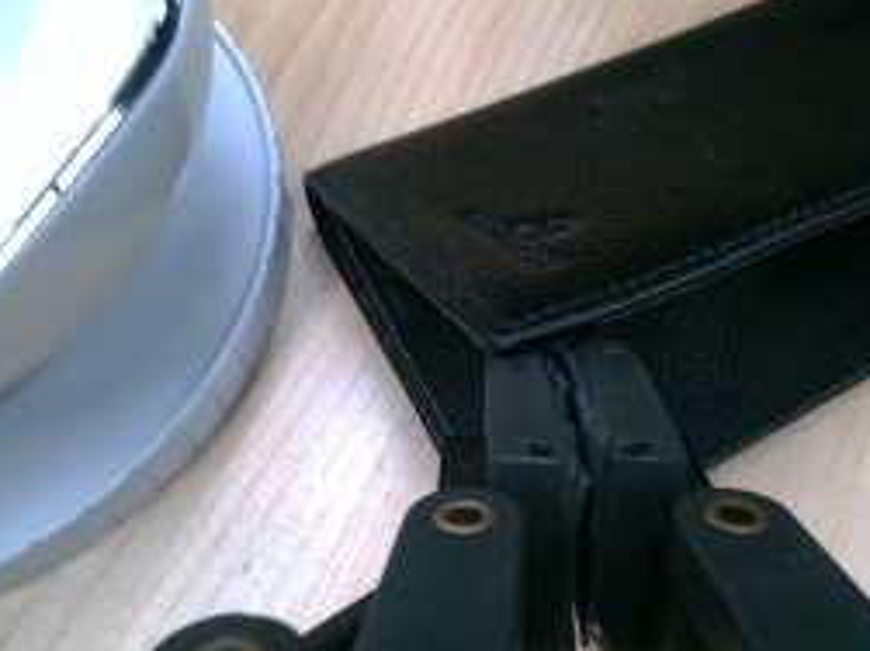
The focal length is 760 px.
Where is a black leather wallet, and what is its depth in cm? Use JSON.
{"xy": [757, 202], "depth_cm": 11.0}
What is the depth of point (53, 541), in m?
0.14
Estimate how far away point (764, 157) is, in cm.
12.3
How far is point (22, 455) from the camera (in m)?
0.14
